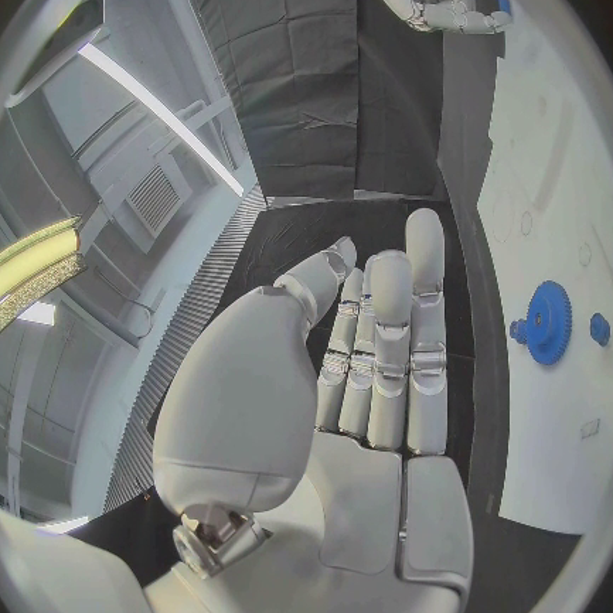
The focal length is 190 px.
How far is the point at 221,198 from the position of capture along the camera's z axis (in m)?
2.13

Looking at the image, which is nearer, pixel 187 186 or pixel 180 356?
pixel 180 356

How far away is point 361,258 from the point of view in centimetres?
100.6

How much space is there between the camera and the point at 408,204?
111.5 centimetres

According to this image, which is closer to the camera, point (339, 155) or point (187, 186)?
point (339, 155)

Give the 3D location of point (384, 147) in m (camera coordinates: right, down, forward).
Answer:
(0.452, -0.738, 0.933)

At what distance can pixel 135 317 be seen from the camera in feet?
5.11

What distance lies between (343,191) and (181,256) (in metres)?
1.72

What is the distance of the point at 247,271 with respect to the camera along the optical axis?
1321 millimetres

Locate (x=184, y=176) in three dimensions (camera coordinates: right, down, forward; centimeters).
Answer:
(-155.3, -137.6, 199.0)

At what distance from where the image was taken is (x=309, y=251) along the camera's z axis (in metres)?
1.17

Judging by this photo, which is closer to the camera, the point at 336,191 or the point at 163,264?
the point at 336,191

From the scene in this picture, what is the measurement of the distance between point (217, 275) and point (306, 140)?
1097mm

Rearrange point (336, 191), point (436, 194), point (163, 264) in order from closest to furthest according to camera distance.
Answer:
point (436, 194), point (336, 191), point (163, 264)

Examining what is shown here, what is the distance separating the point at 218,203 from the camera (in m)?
2.10

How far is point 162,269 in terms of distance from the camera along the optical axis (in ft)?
5.93

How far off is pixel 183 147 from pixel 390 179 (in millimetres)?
2371

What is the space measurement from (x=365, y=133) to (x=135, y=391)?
2.14 meters

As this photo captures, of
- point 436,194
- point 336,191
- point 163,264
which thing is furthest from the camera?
point 163,264

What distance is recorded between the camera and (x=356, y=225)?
117.5 centimetres

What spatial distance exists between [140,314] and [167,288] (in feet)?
1.29

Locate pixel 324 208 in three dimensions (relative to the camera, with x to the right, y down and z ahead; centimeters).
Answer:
(13.9, -58.4, 137.0)

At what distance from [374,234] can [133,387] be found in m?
1.99
